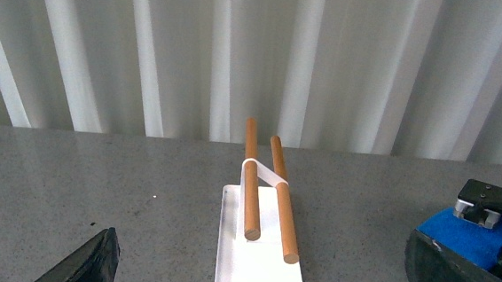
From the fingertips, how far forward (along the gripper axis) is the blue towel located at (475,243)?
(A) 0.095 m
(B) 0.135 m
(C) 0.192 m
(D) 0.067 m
C
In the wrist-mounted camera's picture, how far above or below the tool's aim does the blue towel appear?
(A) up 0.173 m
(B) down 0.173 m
B
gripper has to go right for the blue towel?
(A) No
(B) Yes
B
